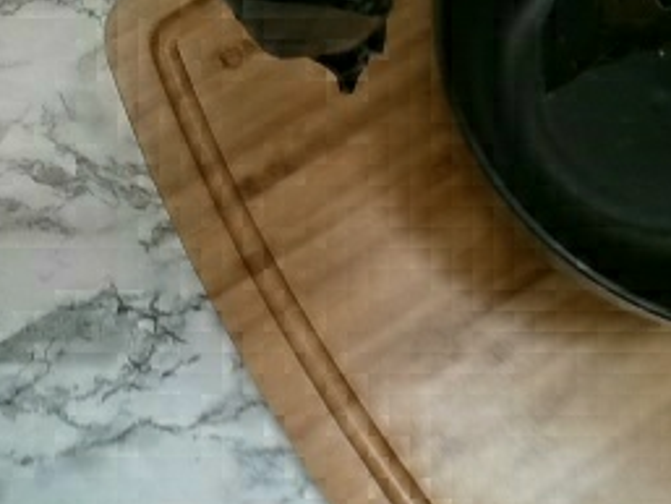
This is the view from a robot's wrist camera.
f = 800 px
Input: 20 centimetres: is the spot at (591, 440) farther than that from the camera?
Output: Yes.
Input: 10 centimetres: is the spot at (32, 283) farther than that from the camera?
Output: Yes.
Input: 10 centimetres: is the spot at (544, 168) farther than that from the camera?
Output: Yes.
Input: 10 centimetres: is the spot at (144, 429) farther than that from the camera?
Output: Yes.
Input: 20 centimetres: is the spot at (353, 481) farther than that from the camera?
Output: Yes.
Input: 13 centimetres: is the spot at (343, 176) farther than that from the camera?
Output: Yes.
